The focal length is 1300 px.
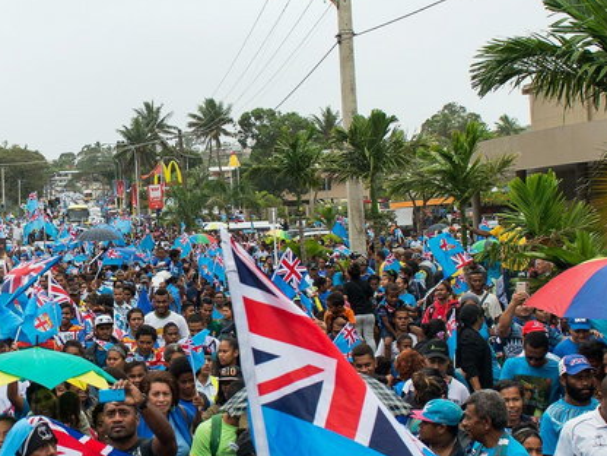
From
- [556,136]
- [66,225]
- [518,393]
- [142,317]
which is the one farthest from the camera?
[66,225]

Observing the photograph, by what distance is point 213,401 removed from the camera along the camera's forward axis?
33.0ft

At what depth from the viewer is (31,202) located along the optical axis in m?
60.5

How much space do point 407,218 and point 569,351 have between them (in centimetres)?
5889

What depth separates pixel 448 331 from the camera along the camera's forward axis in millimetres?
13521

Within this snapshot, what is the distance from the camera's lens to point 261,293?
406 cm

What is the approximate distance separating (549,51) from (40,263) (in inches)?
250

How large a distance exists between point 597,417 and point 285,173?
34956mm

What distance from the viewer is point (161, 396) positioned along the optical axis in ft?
25.6

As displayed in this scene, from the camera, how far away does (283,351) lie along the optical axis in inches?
157

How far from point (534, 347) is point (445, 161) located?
15.8 m

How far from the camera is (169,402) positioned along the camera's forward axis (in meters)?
7.89

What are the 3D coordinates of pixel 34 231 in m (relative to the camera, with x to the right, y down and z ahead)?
(-8.05, 0.09, 38.26)

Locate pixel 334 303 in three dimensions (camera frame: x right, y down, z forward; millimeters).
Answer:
(322, 814, 14150)

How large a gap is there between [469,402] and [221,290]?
48.6ft

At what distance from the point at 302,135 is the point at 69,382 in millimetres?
32253

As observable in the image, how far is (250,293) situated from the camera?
404 cm

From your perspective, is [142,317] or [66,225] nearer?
[142,317]

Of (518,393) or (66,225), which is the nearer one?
(518,393)

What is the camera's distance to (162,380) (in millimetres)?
7846

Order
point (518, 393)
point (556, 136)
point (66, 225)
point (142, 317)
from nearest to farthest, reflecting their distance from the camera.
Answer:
point (518, 393)
point (142, 317)
point (556, 136)
point (66, 225)

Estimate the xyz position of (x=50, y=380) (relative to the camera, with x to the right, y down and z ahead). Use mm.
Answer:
(-1561, 944, 7878)
